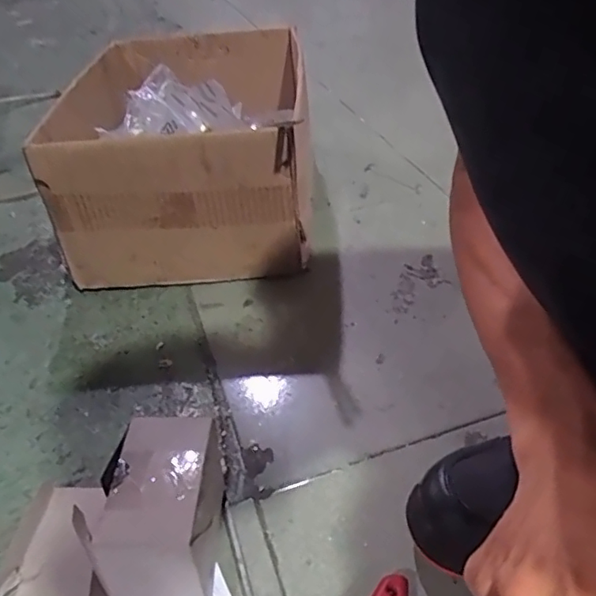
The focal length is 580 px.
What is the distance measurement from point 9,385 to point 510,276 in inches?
20.06

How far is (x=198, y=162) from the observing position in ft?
2.028

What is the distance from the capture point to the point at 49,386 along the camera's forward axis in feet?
1.961

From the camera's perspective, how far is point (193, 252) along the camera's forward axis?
2.285ft

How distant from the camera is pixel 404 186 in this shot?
857 mm

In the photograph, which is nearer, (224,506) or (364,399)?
(224,506)

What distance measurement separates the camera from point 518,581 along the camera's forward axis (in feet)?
0.728

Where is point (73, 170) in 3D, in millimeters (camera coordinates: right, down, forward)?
(-236, -134, 608)

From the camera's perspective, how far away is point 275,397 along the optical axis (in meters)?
0.577

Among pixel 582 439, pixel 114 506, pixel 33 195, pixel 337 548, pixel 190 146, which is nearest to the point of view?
pixel 582 439

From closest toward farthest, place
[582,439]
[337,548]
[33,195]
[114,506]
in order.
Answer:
1. [582,439]
2. [114,506]
3. [337,548]
4. [33,195]

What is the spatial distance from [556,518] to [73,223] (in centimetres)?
58.2

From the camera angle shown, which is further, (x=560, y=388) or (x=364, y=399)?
(x=364, y=399)

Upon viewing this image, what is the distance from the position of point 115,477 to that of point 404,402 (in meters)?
0.278

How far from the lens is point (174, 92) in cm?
81.8

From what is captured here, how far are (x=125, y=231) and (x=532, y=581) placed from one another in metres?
0.562

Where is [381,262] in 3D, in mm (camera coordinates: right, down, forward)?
(106, -45, 734)

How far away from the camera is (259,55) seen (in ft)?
2.886

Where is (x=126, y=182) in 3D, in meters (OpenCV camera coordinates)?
(-0.185, -0.125, 0.626)

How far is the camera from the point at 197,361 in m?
0.617

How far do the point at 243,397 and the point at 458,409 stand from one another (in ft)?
0.686

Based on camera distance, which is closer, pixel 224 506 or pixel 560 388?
pixel 560 388

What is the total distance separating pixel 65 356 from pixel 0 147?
55.6cm
